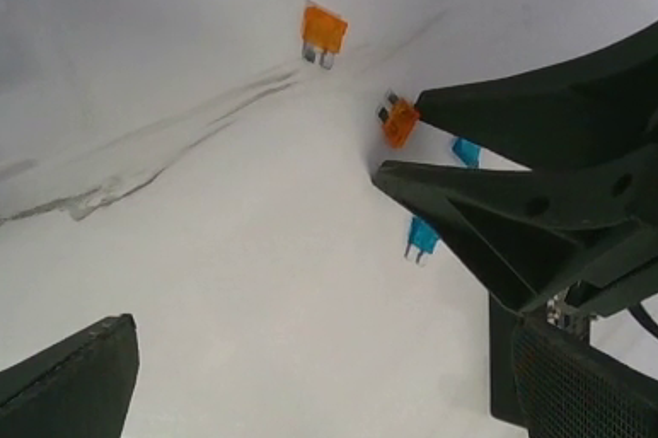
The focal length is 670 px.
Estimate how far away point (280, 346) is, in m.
0.248
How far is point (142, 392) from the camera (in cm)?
20.9
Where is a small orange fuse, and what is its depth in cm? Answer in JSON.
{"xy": [321, 28], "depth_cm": 24.3}
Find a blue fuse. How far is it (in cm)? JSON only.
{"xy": [416, 241], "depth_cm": 29.9}
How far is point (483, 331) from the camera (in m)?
0.352
